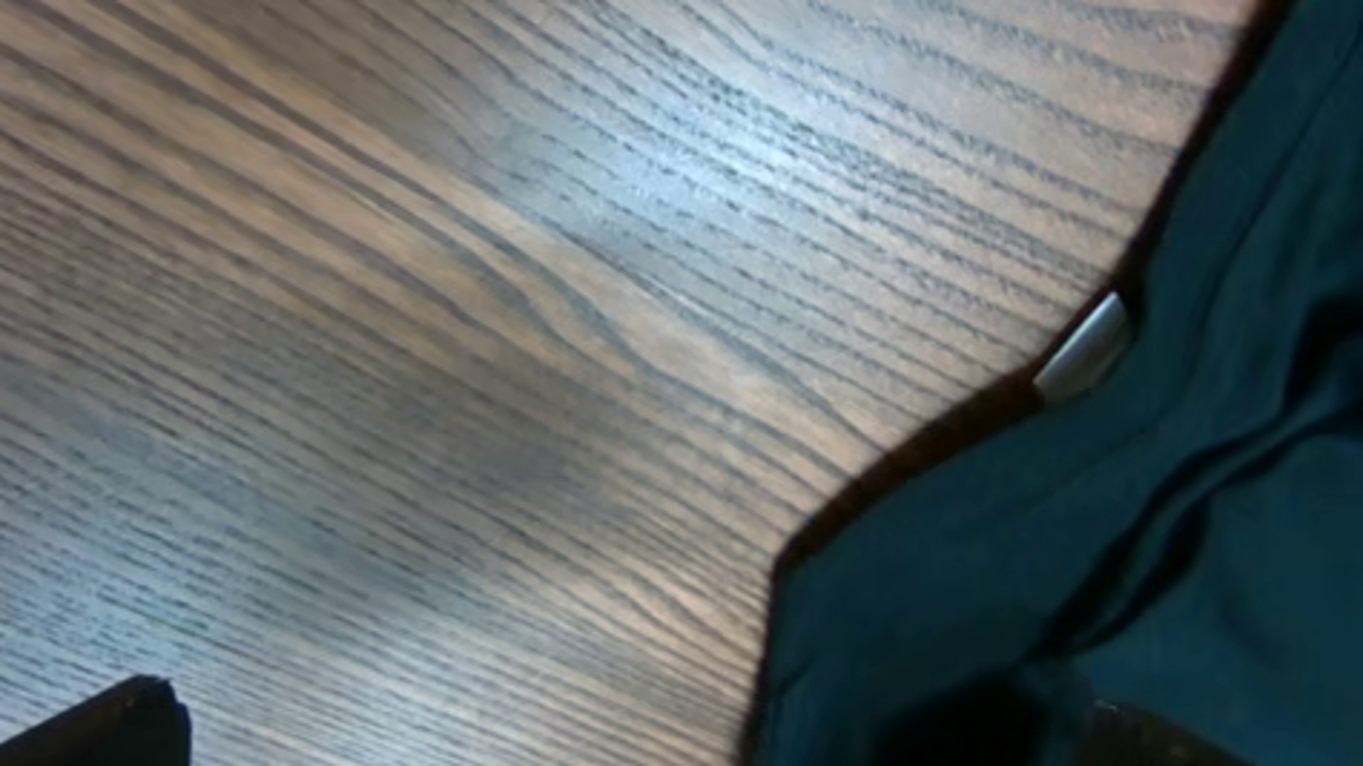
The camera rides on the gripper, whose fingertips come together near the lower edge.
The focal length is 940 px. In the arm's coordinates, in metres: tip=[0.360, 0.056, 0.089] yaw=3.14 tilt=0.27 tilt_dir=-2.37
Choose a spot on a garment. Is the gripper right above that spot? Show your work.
Garment: at (1235, 552)
Where the gripper would land: (538, 440)
Error right in the image ≈ 0.167 m
Error up in the image ≈ -0.037 m
Image right, in the arm's axes = (cos(yaw), sin(yaw)) = (cos(3.14), sin(3.14)) = (-1.000, 0.002)
Image up, in the arm's axes = (-sin(yaw), cos(yaw)) = (-0.002, -1.000)
Move = error right × image right + error up × image up = 0.167 × (-1.000, 0.002) + (-0.037) × (-0.002, -1.000) = (-0.167, 0.037) m
Goal = tip + move = (0.360, 0.056) + (-0.167, 0.037) = (0.193, 0.093) m
Distance to move = √((-0.167)² + 0.037²) = 0.171 m
Lined up (within 0.02 m)? 0.171 ≥ 0.02, so no
